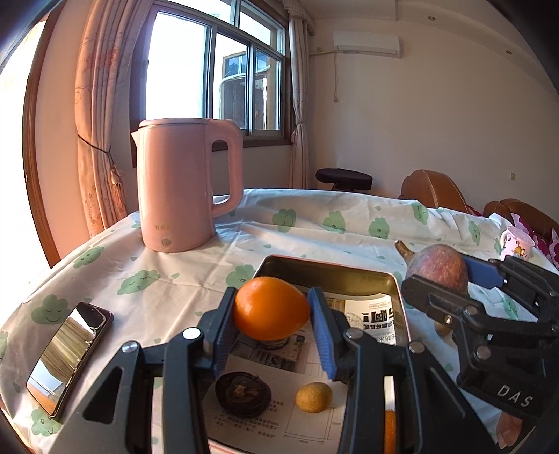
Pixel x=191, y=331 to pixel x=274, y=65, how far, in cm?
Close to 252.2cm.

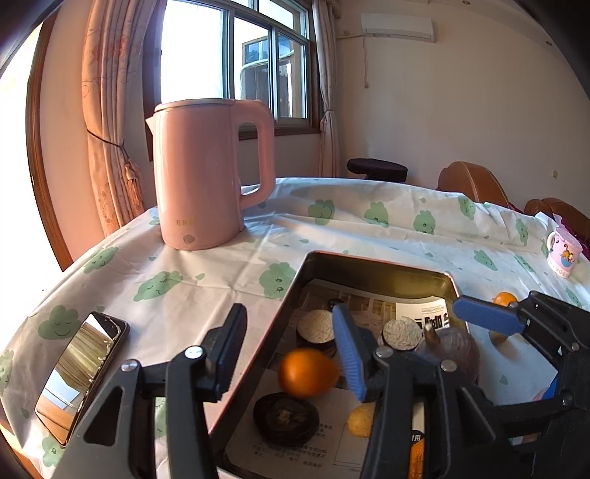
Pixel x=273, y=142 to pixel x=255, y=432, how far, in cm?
Close to 34.0cm.

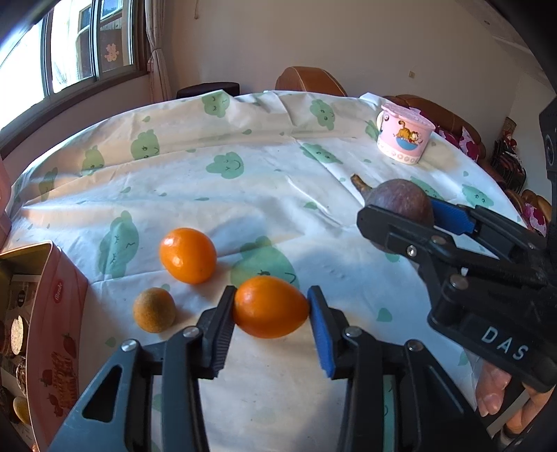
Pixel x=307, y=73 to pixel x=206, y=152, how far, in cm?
Close to 123.4cm.

